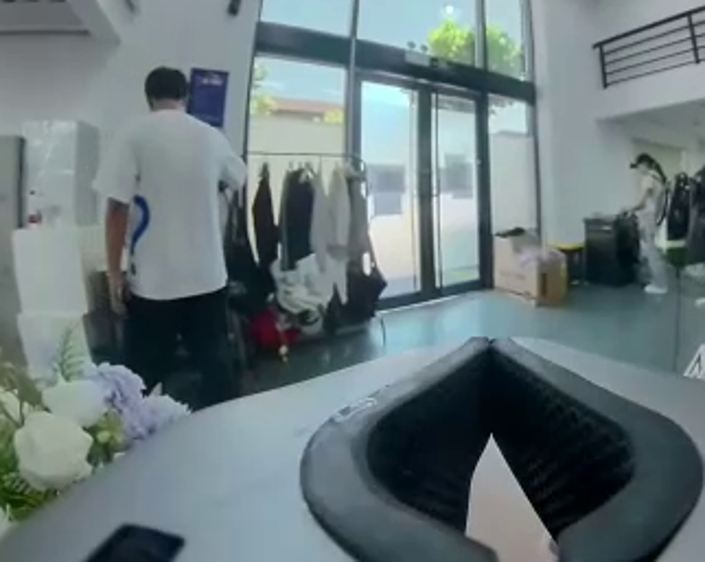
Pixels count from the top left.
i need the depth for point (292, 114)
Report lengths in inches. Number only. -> 118.0
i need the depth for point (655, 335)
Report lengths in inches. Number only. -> 84.1
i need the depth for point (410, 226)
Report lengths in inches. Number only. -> 141.6
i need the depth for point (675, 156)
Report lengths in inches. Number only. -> 172.5
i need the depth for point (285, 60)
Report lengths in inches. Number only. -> 112.0
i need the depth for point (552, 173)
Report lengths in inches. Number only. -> 147.3
